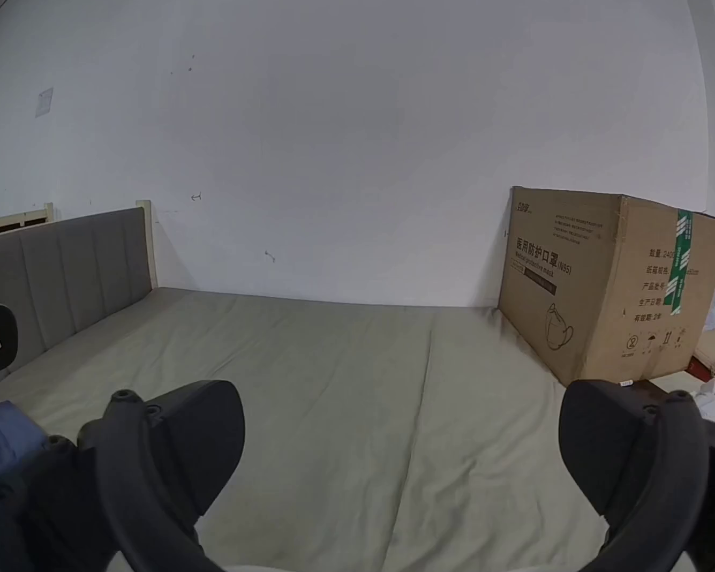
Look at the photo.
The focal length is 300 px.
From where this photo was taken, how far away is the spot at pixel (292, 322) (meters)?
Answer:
0.998 meters.
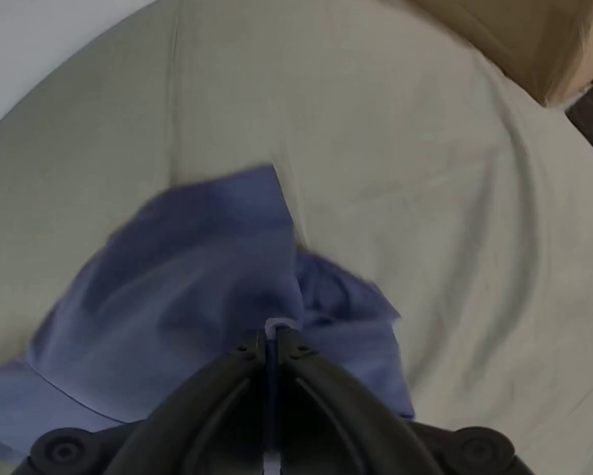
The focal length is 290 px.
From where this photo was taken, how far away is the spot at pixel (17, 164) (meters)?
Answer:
0.301 meters.
